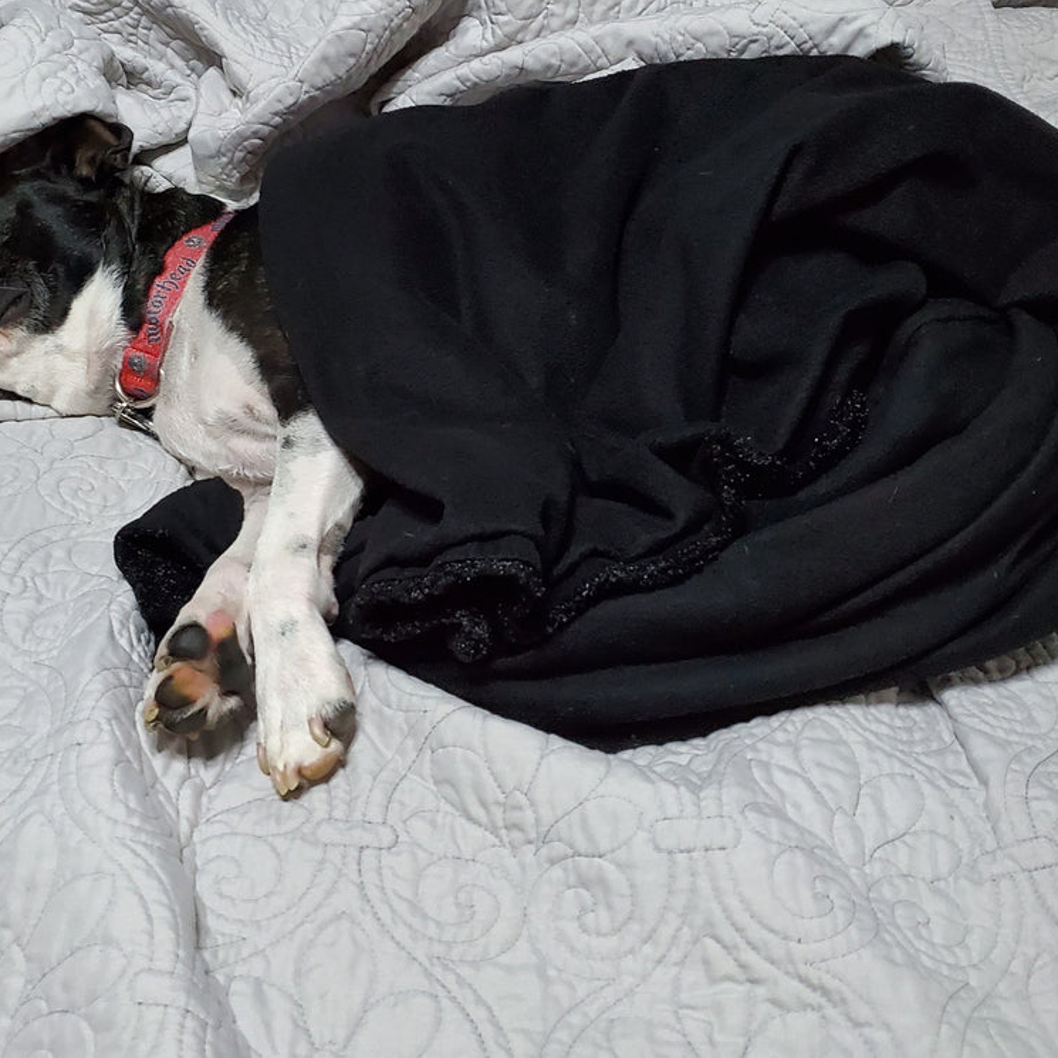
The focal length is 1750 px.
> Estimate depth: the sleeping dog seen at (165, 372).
Around 1.029m.
